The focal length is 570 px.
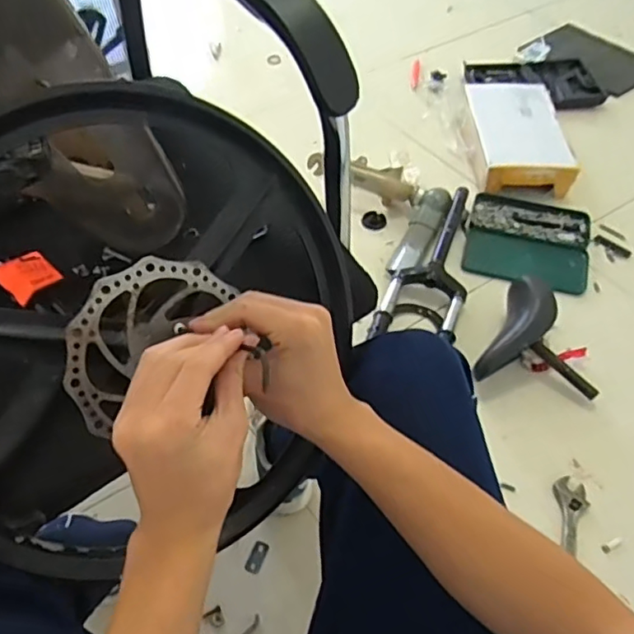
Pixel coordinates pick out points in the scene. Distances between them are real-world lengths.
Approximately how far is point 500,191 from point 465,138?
21.6 cm

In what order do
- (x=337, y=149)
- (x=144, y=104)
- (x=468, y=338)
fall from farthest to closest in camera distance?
(x=468, y=338) → (x=337, y=149) → (x=144, y=104)

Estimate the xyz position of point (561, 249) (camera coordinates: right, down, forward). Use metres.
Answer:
(0.510, -0.137, 1.261)

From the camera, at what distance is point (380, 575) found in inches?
17.92

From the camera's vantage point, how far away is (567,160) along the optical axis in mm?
1337

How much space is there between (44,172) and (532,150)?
1.22 metres

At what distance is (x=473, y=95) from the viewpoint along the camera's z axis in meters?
1.52

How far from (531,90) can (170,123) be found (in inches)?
50.28

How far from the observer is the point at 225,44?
5.863 feet

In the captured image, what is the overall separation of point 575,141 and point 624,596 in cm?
135.7

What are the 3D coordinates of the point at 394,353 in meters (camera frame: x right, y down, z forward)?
(0.063, 0.031, 0.475)

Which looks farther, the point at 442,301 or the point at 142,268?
the point at 442,301

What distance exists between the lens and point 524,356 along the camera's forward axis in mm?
1064

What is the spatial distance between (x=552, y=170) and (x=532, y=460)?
0.68 m

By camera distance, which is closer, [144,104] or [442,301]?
[144,104]

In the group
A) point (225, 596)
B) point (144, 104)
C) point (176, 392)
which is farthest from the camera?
point (225, 596)

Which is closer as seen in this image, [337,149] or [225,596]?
[337,149]

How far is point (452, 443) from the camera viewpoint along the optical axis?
18.15 inches

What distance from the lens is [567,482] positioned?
3.054 ft

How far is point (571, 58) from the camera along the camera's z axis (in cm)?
175.0

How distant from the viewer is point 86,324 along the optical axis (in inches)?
15.96

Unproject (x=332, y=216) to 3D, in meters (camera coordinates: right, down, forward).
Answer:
(0.015, -0.111, 0.649)

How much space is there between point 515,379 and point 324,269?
1.924ft
